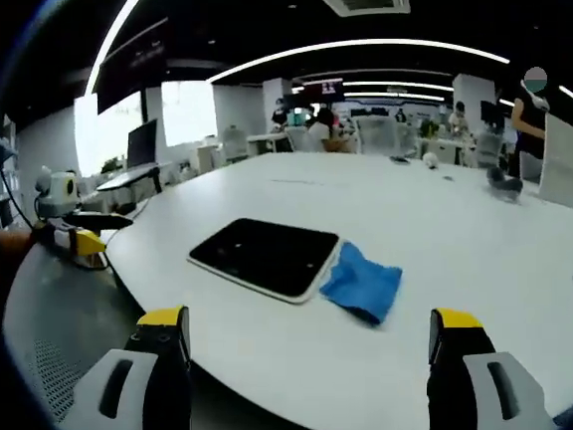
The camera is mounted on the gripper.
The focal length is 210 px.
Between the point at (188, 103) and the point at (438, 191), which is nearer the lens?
point at (438, 191)
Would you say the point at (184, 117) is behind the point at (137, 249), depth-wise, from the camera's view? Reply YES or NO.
YES.
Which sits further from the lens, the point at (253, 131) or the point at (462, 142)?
point at (253, 131)
